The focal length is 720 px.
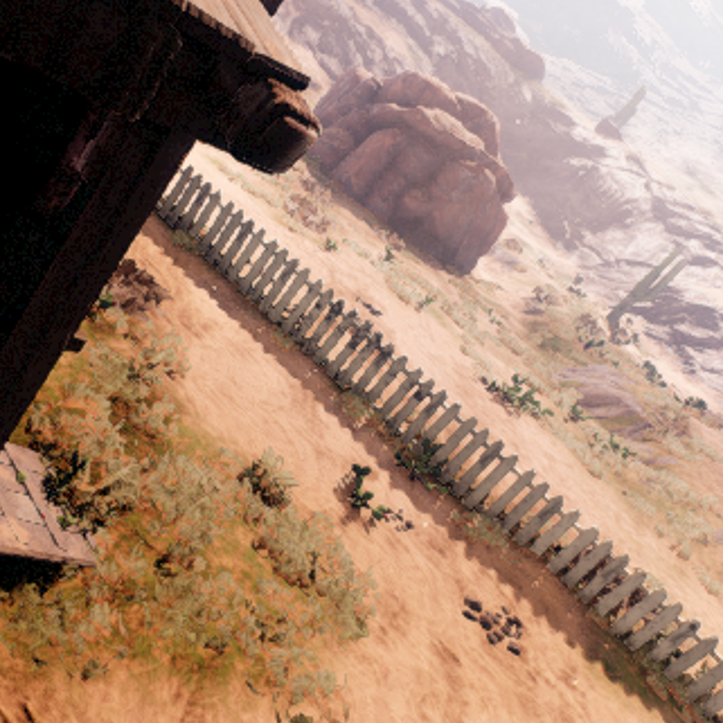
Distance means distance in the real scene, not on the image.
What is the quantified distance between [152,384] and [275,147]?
5.94 meters

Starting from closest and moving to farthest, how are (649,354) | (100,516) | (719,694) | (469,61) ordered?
(100,516) → (719,694) → (649,354) → (469,61)

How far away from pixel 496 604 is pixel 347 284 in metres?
7.82

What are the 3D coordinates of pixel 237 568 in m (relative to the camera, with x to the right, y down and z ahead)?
(-1.08, 1.77, 6.08)

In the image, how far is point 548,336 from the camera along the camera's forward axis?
88.9 feet

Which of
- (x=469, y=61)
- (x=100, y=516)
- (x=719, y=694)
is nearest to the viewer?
(x=100, y=516)

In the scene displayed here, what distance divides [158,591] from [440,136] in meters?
23.6

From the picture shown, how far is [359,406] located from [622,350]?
2577 cm

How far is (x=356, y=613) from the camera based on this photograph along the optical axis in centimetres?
675

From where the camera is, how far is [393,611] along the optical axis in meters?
7.19

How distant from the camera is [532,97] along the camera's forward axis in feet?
196

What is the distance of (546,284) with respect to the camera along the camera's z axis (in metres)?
34.3

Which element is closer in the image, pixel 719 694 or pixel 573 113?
pixel 719 694

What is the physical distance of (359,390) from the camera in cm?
1082

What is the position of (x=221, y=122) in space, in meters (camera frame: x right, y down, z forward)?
(-0.38, -0.63, 1.86)

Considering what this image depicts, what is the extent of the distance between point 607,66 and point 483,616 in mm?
84282

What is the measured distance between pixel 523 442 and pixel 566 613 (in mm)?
4905

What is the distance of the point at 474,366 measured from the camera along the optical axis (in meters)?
16.0

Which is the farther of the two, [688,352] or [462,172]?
[688,352]

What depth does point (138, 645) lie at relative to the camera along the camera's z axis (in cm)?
472

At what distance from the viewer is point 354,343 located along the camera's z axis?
1079cm

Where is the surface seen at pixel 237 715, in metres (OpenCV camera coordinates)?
(-0.87, 2.42, 4.89)

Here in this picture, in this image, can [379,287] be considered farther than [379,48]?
No
